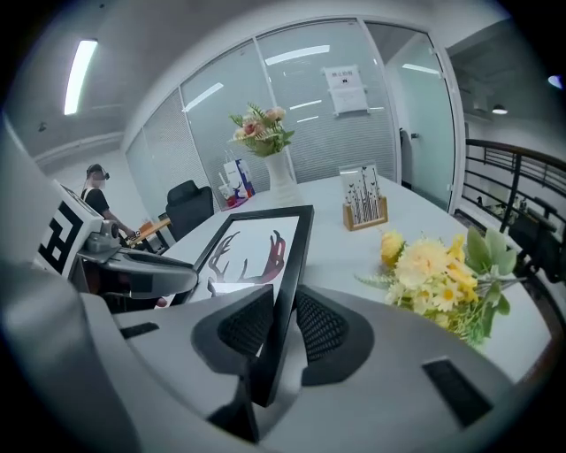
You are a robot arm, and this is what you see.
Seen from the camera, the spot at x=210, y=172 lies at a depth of 60.3in.
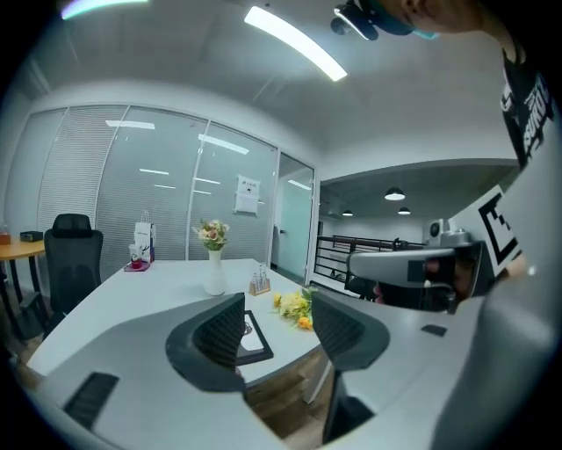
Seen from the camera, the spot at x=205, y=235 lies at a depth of 18.5in.
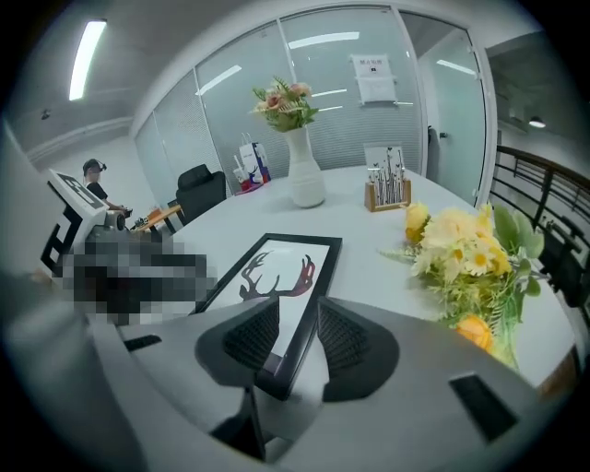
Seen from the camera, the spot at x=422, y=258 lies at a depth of 4.6in.
